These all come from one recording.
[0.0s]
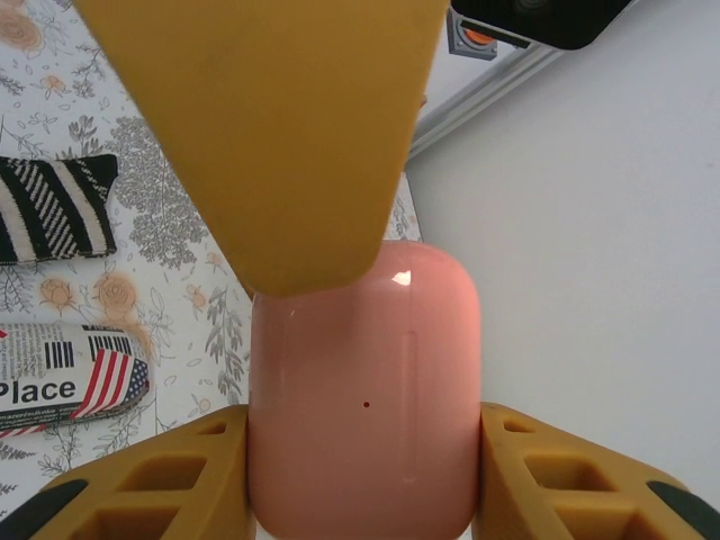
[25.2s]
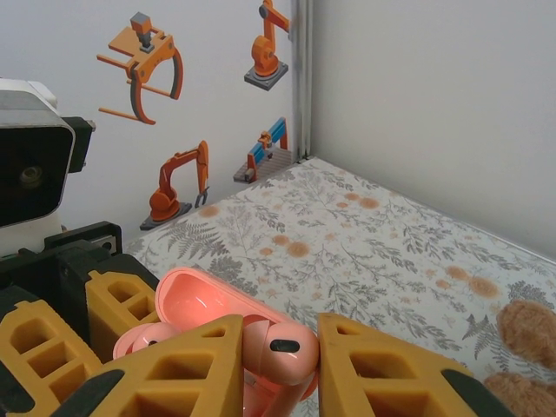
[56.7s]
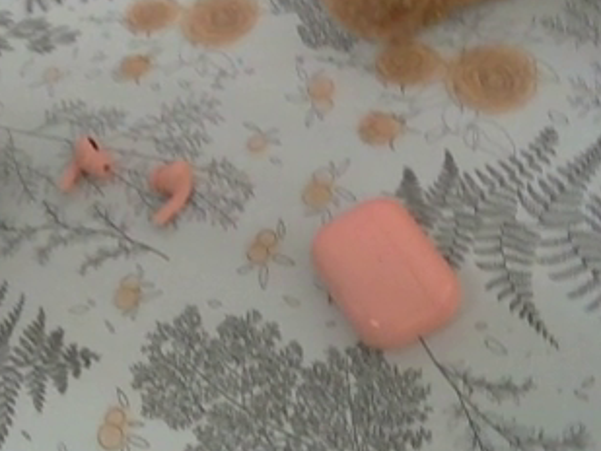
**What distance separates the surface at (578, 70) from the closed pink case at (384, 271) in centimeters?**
I'd say 13.9 cm.

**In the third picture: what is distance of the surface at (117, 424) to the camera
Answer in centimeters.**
Approximately 30.8 cm.

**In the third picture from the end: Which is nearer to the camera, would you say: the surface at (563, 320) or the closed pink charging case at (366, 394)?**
It looks like the closed pink charging case at (366, 394) is nearer.

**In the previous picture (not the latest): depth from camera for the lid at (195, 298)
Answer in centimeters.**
The lid at (195, 298) sits about 11.4 cm away.

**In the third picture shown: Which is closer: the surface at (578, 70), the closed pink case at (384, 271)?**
The closed pink case at (384, 271) is nearer the lens.

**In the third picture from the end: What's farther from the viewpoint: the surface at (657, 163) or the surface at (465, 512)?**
the surface at (657, 163)

